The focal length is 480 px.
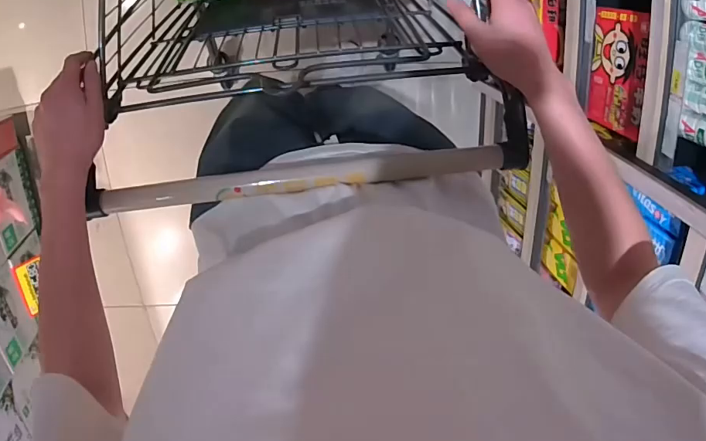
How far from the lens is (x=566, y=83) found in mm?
439

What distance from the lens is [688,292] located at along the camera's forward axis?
294mm

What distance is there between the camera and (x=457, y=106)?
1693 mm

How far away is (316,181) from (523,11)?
287 millimetres

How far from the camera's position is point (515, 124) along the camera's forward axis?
49.9cm

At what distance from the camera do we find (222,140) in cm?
66.8

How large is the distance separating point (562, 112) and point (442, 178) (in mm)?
154

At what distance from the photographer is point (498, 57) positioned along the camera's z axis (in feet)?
1.50

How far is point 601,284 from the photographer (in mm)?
417

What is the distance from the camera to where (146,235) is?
145.9 cm

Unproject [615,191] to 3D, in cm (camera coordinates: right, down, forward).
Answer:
(25.3, -2.6, 41.2)

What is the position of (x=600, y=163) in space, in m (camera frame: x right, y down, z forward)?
(0.239, -0.053, 0.416)

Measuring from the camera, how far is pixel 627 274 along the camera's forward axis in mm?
401

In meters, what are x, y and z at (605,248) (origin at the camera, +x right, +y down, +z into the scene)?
(0.240, 0.030, 0.411)
